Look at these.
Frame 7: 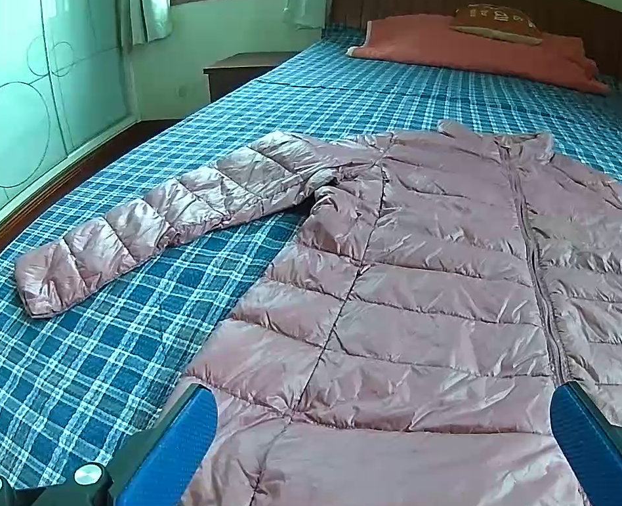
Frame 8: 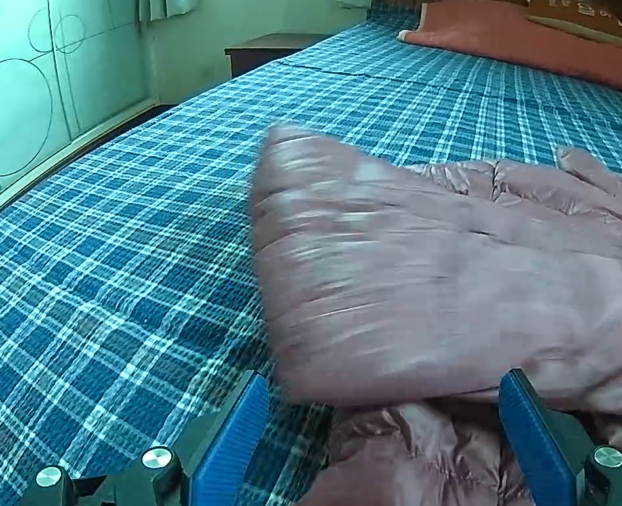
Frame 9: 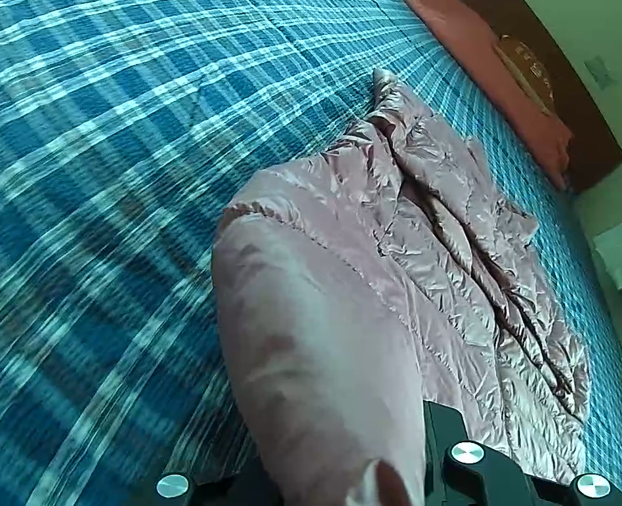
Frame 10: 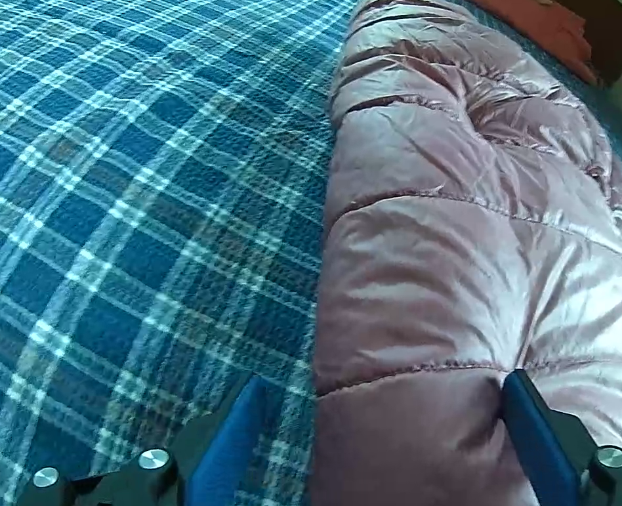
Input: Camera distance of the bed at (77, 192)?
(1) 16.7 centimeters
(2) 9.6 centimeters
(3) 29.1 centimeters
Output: 1
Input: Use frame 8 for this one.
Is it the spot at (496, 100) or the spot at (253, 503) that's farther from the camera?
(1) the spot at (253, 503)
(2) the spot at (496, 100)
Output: 2
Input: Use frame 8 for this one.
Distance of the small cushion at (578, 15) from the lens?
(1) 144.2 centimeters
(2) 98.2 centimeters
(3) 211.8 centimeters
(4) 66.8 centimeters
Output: 2
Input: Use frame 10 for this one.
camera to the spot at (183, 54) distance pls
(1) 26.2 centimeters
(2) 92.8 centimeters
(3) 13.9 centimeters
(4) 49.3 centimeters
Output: 1
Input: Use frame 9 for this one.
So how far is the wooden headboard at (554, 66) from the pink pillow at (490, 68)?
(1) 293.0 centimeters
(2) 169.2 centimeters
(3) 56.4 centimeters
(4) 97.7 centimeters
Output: 3
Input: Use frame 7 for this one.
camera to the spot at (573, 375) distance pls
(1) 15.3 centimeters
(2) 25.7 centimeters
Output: 2
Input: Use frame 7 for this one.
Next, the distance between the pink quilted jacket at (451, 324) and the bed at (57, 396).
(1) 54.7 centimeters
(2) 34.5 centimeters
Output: 2
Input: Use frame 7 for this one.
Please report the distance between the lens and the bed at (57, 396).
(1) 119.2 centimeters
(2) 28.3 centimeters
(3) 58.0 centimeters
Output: 2
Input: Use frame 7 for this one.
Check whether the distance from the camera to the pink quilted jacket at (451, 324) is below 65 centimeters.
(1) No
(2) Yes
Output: 2
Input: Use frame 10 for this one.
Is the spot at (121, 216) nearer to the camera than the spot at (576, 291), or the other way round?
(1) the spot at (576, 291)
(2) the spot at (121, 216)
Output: 1
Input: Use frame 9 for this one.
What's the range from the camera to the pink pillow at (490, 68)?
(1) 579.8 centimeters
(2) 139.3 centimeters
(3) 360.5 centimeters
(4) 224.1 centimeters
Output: 2
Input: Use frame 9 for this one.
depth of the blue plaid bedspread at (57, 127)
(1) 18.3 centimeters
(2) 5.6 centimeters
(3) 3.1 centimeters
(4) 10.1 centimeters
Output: 1
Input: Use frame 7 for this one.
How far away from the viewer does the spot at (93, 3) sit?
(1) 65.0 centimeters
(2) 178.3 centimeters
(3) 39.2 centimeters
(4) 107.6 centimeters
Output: 2
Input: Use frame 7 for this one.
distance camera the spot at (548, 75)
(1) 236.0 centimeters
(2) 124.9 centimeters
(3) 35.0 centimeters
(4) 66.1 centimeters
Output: 2
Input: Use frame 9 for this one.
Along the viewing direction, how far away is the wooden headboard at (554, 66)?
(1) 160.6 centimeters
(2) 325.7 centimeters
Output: 1
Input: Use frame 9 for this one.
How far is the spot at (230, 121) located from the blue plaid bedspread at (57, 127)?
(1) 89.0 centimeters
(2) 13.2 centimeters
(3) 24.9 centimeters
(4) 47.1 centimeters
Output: 2
